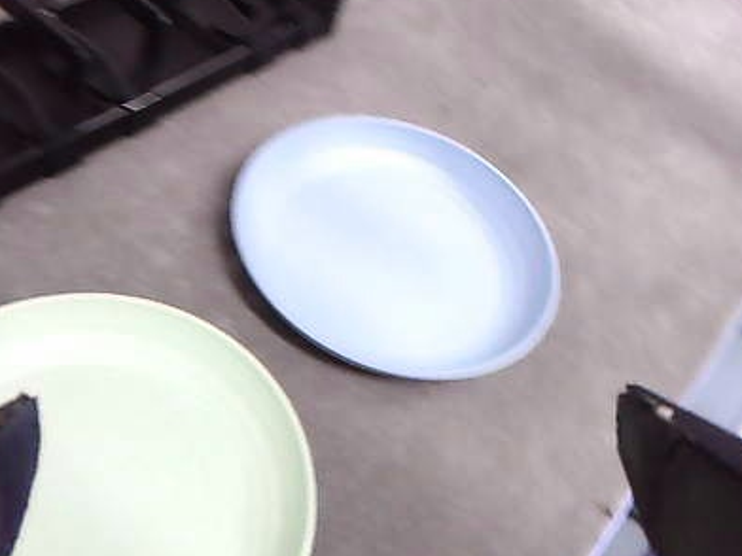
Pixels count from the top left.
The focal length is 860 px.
Query: how wide would u say the blue plate seen at (x=392, y=246) is
Use meters. Number only.
Result: 0.205
Query: How much is the distance from the green plate seen at (x=91, y=492) to the rack seen at (x=23, y=55), in meters? Number only.
Result: 0.285
Query: What's the range from the camera to the rack, in meters? Number only.
Result: 0.534
